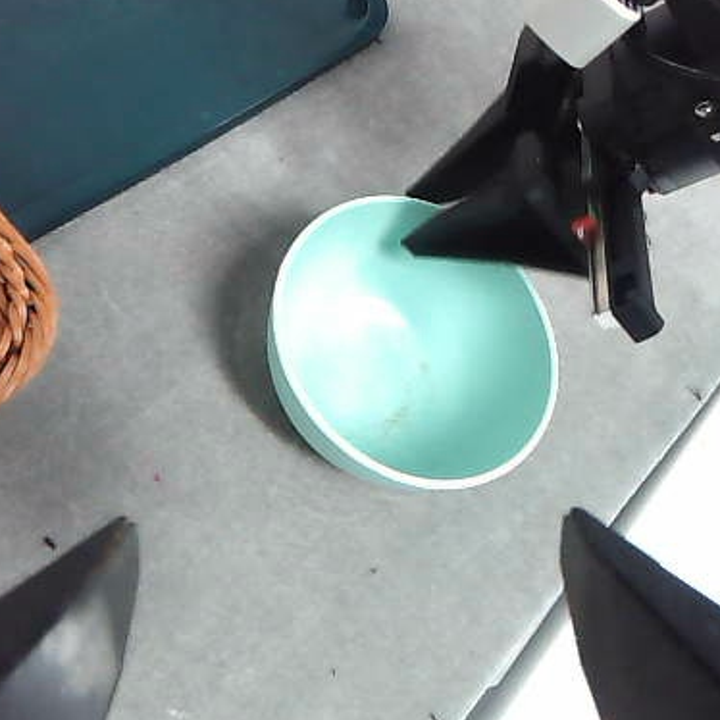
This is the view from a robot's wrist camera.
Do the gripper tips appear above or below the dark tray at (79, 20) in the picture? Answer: Below.
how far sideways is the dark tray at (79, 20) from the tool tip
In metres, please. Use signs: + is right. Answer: -0.123
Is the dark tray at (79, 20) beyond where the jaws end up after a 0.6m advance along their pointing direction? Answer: No.
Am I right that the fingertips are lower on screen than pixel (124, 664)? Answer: No.
